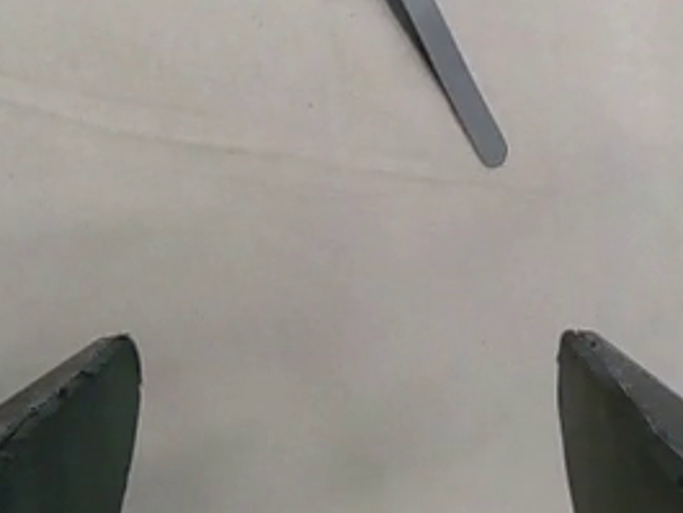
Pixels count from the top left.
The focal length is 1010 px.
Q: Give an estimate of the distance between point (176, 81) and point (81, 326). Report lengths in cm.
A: Around 5.5 centimetres
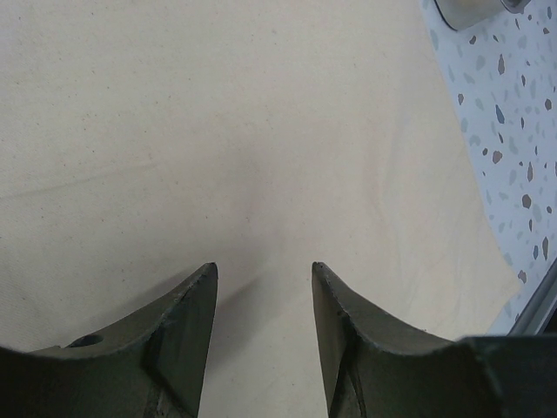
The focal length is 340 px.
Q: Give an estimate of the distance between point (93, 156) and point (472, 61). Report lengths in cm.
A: Around 32.7 centimetres
